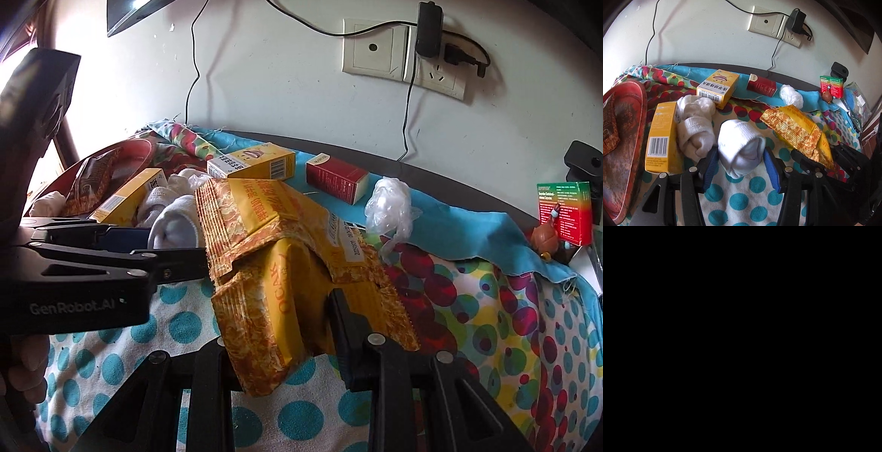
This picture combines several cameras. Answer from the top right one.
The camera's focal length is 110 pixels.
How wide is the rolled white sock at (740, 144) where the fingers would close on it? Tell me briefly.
Looks like 48 mm.

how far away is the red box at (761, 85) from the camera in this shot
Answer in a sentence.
That's 213 mm.

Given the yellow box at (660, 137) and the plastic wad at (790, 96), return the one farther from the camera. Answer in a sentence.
It would be the plastic wad.

